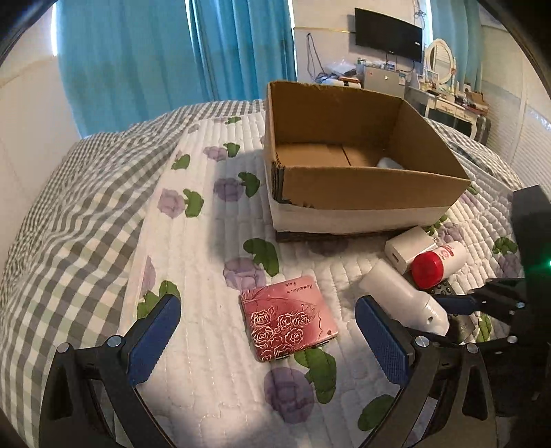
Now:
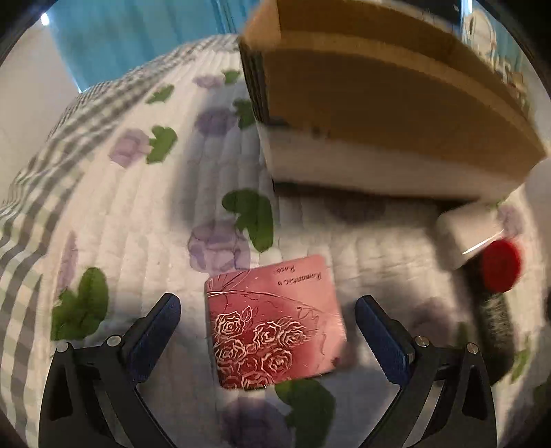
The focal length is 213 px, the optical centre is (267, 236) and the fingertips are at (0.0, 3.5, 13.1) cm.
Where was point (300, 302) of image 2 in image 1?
[302, 301]
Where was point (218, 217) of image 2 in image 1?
[242, 255]
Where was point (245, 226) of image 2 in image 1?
[260, 261]
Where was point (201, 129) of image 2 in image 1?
[220, 194]
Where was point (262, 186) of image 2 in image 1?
[268, 236]
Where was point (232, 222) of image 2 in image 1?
[251, 259]
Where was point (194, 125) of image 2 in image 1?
[213, 191]
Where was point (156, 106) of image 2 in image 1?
[180, 172]
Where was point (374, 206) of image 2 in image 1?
[341, 243]
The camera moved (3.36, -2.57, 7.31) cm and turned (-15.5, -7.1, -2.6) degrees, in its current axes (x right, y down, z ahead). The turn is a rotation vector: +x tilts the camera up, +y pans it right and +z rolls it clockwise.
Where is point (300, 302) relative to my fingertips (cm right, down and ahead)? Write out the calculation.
Match in image 1: (302, 301)
Lens distortion: small
With the camera's turn undone = (302, 301) rotated by (15.5, 7.1, 2.6) degrees = (326, 244)
Disparity in y = 244 − 302 = -58 px
Pixels from centre = 244 − 236 = 8 px
Depth = (focal length × move down − pixels from centre × move ahead) / disparity = (213 × (-2.57) − 8 × 7.31) / (-58) = (-547.41 − 58.48) / (-58) = -605.89 / (-58) = 10.4 cm
Right of the camera ≈ 1.7 cm
Down from the camera ≈ 3.4 cm
From the fingertips = (right, down, depth) − fingertips = (1.7, 3.4, 10.4) − (0.0, 3.5, 13.1) = (1.7, -0.1, -2.7) cm
Between the fingers? maybe
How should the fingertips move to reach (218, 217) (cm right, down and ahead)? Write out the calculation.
Match in image 1: (242, 255)
Lens distortion: small
With the camera's turn undone = (242, 255) rotated by (15.5, 7.1, 2.6) degrees = (269, 196)
Disparity in x = 269 − 218 = 51 px
Pixels from centre = 269 − 267 = 2 px
Depth = (focal length × move right − pixels from centre × move ahead) / disparity = (213 × 3.36 − 2 × 7.31) / 51 = (715.68 − 14.62) / 51 = 701.06 / 51 = 13.7 cm
Right of the camera = (x − centre x) × depth / focal length = (218 − 267) × 13.7 / 213 = -3.2 cm
Down from the camera = (y − centre y) × depth / focal length = (217 − 236) × 13.7 / 213 = -1.2 cm
From the fingertips = (right, down, depth) − fingertips = (-3.2, -1.2, 13.7) − (0.0, 3.5, 13.1) = (-3.2, -4.7, 0.6) cm
Between the fingers? no
